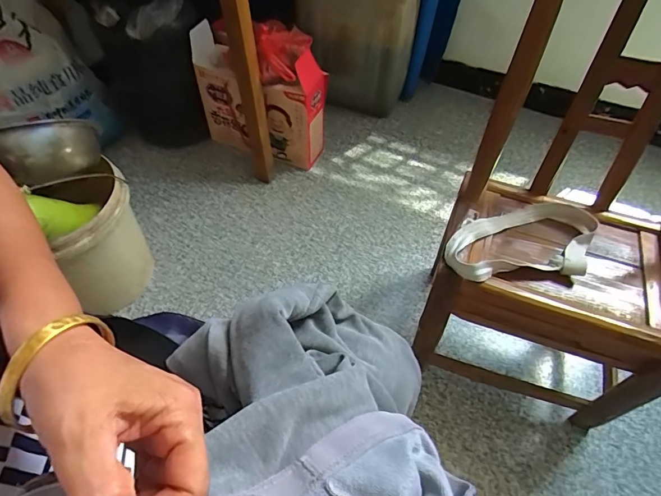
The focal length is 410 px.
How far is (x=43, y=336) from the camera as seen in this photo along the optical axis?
19.2cm

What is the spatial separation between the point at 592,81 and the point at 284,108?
643 millimetres

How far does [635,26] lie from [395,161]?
65.2cm

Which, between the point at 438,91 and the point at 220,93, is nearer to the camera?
the point at 220,93

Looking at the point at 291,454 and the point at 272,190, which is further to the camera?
the point at 272,190

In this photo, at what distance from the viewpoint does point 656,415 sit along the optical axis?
79.4 centimetres

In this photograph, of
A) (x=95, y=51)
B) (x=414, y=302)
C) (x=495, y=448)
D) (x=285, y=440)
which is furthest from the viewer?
(x=95, y=51)

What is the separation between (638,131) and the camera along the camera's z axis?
0.65 m

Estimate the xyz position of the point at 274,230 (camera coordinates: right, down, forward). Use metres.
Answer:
(-0.142, -0.045, 1.024)

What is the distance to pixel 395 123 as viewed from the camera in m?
1.32

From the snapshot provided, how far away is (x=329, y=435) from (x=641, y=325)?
20.05 inches

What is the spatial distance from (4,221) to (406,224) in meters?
0.91

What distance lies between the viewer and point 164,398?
19.0 centimetres

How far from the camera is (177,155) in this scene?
1171mm

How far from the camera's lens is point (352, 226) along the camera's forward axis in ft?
3.42

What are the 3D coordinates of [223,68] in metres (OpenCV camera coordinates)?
(-0.264, -0.443, 1.003)

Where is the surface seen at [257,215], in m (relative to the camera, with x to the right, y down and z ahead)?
(-0.188, -0.085, 1.051)

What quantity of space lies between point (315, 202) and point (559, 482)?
2.575ft

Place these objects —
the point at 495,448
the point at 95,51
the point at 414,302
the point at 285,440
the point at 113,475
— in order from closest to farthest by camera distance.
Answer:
1. the point at 113,475
2. the point at 285,440
3. the point at 495,448
4. the point at 414,302
5. the point at 95,51

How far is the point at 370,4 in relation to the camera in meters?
1.04

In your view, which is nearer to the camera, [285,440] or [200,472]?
[200,472]

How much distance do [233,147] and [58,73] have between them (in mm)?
435

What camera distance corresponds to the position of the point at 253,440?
11.34 inches
